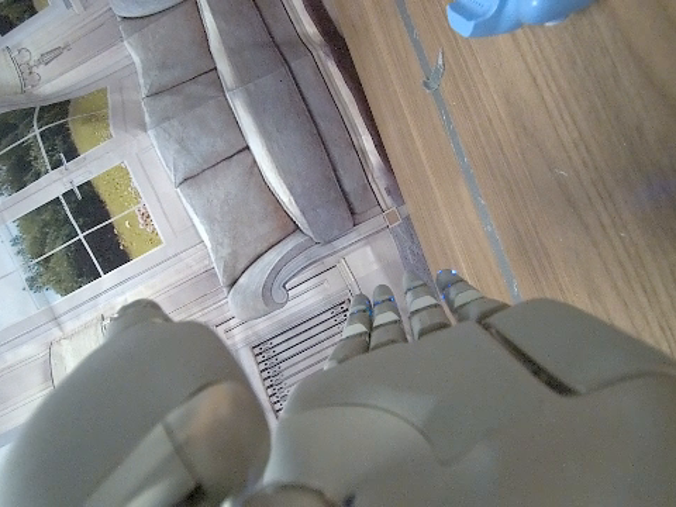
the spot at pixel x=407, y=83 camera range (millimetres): 358
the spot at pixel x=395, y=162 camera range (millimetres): 529
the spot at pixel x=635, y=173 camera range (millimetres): 134
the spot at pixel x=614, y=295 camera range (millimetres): 166
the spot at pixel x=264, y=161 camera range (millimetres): 563
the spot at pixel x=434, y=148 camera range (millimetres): 343
